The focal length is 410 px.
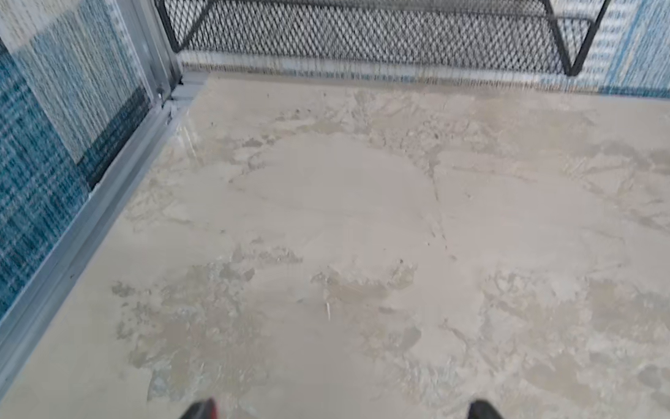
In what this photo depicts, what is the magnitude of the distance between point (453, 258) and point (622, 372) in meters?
0.116

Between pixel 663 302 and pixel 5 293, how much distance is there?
49.6cm

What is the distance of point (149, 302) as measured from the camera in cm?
29.1

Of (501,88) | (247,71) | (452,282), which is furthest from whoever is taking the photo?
(247,71)

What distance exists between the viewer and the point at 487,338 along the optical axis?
0.868ft

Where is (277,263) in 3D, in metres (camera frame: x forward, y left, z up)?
(0.307, 0.043, -0.036)

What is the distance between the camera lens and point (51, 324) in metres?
0.284

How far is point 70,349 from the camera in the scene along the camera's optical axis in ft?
0.895

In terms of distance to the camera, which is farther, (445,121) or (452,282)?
(445,121)

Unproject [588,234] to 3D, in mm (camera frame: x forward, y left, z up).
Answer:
(311, -192, -17)

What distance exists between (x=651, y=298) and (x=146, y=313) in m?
0.342

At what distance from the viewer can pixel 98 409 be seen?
249mm

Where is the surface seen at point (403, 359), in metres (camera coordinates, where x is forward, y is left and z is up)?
(0.259, -0.043, -0.086)

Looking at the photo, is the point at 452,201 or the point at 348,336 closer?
the point at 348,336

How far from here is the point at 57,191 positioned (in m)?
0.388

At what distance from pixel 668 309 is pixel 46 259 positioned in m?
0.492

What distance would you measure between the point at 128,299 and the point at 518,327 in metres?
0.265

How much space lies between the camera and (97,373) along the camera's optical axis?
0.860ft

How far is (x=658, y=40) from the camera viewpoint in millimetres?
406

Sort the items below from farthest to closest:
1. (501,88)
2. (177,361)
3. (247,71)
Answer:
1. (247,71)
2. (501,88)
3. (177,361)

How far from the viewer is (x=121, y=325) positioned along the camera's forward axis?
282mm

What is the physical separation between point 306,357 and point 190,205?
16.1cm
